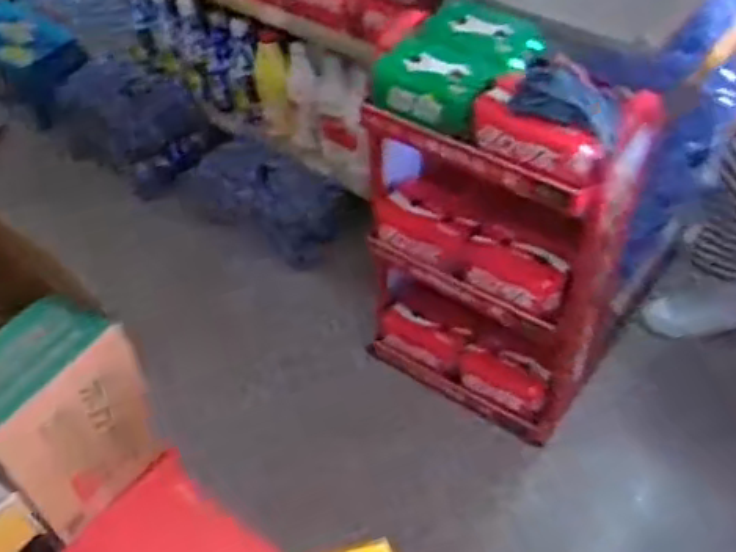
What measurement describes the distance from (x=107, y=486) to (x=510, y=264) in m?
0.79

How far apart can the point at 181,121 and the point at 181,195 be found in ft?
0.84

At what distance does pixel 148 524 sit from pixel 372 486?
1.07 meters

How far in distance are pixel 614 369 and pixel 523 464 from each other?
38.9cm

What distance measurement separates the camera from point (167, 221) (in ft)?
7.63

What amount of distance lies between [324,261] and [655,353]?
81.5 centimetres

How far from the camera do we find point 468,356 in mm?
1856

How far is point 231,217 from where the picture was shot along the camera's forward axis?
2229 millimetres

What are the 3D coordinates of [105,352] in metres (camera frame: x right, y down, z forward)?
(-0.311, 0.090, 1.069)

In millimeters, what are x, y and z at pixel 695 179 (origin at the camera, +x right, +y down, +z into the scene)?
(650, -191, 1787)

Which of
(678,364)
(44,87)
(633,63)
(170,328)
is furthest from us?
(44,87)

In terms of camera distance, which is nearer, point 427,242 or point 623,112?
point 623,112

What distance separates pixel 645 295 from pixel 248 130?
42.14 inches

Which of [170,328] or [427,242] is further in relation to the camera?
[170,328]

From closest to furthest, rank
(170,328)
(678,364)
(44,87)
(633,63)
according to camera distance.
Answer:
(633,63) < (678,364) < (170,328) < (44,87)

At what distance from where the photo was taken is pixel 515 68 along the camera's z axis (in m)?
1.49

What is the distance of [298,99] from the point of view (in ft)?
7.23

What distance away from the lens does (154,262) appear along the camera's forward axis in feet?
7.78

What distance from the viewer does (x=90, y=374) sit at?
1065 millimetres

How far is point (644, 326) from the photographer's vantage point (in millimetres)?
2099

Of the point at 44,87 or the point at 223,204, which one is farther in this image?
the point at 44,87

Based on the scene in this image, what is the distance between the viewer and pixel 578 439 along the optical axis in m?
2.25

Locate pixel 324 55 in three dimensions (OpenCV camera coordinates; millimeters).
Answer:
(-102, -509, 2083)
